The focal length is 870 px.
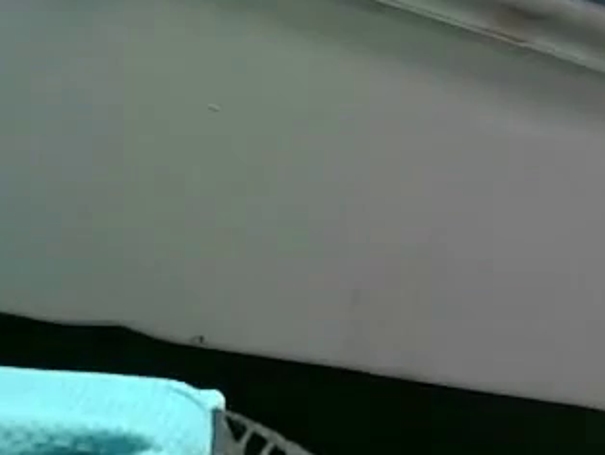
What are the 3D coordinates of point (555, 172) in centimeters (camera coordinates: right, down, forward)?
(13.1, -2.8, 47.0)

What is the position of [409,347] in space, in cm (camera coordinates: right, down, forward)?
(6.8, 7.6, 55.8)

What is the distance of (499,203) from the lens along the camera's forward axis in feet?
1.580

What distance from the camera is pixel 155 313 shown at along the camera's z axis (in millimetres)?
506

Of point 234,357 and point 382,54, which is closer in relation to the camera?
point 382,54

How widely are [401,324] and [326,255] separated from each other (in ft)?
0.268

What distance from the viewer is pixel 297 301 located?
0.516 meters

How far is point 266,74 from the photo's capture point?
40.5cm

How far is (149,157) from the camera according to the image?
429 millimetres

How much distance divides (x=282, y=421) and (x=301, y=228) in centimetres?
12.0

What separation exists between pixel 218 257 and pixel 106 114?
0.364 ft

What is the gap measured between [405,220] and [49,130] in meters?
0.194

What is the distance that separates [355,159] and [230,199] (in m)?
0.067

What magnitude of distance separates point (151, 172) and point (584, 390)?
0.354 metres

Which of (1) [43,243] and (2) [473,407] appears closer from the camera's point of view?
(1) [43,243]

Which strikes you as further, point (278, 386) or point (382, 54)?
point (278, 386)

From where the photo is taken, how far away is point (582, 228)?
50.3cm

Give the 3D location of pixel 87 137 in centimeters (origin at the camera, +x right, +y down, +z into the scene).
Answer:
(-10.3, -4.3, 41.6)

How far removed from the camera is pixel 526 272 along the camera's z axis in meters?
0.524

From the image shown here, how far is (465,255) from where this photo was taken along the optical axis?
0.507 metres

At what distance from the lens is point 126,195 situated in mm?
443
